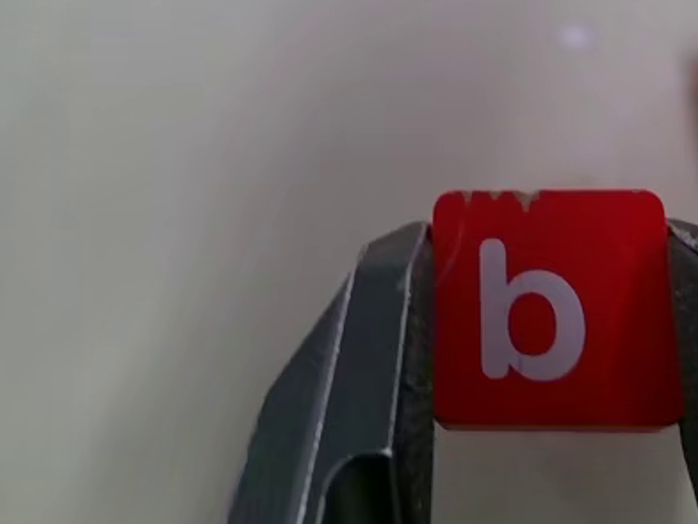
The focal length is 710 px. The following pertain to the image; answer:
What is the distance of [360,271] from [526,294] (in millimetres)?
24

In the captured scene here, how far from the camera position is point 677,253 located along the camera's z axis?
3.44 inches

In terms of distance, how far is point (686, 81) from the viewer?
11.7 centimetres

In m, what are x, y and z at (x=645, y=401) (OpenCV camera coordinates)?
(0.037, 0.017, 0.085)

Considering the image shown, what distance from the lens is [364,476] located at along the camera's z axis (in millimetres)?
63

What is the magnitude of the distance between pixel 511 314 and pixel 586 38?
0.202 feet

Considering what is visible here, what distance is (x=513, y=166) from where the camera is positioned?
0.377 feet

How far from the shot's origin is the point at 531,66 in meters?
0.12

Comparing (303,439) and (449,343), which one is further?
(449,343)

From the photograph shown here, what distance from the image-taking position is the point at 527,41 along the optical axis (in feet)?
0.41

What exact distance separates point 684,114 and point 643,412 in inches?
2.28

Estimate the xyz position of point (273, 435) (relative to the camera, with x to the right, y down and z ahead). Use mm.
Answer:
(-7, 16, 67)

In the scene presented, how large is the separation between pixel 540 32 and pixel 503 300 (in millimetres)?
60

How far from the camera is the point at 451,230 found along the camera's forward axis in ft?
0.33

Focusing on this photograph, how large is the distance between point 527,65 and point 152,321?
0.260ft

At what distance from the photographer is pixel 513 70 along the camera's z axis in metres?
0.12

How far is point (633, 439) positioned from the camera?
0.10 metres

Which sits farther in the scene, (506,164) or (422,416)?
(506,164)

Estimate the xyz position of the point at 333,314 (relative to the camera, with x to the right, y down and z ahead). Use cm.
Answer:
(-0.1, 0.6, 7.8)

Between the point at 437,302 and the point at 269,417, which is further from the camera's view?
the point at 437,302

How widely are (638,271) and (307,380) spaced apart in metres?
0.05
